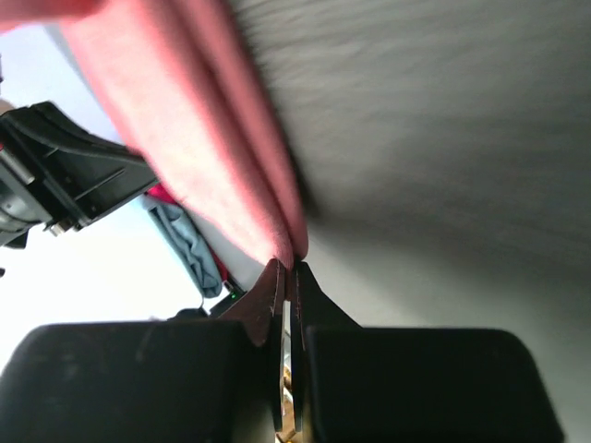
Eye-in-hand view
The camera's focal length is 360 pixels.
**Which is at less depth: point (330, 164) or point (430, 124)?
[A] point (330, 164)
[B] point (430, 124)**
B

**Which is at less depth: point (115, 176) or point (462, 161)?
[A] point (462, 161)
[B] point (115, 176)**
A

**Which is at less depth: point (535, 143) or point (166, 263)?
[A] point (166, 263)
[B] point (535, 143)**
B

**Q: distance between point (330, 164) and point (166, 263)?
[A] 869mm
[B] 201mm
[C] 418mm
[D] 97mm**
A

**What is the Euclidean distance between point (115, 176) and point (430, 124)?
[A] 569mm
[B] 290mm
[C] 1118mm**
B

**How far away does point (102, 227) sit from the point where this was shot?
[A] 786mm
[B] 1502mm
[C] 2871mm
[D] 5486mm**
A

